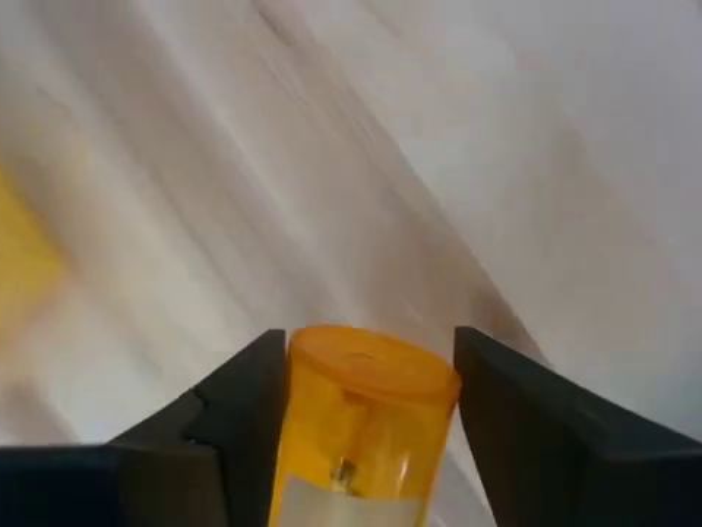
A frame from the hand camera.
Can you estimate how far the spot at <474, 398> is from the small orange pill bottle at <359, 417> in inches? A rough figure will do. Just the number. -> 1
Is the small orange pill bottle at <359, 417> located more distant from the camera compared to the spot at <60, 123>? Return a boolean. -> False
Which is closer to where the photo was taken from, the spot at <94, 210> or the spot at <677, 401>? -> spot at <677, 401>
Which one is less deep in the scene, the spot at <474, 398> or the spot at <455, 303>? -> spot at <474, 398>
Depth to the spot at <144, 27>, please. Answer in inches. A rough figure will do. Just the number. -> 7
